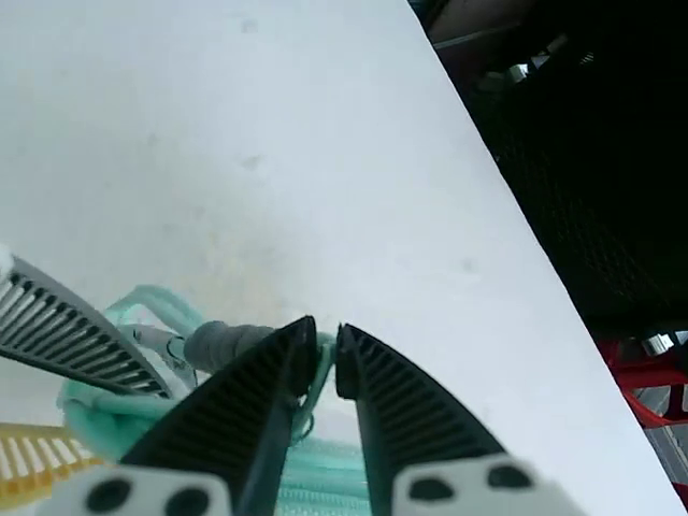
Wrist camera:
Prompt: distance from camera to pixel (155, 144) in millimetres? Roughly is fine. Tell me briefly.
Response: 362 mm from the camera.

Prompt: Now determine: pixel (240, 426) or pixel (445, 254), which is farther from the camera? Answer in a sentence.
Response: My answer is pixel (445, 254).

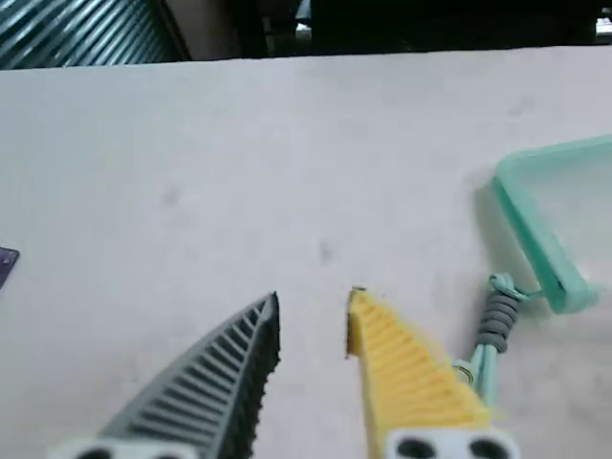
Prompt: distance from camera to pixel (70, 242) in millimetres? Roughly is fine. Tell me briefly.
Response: 364 mm from the camera.

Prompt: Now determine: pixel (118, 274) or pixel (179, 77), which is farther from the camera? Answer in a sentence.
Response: My answer is pixel (179, 77).

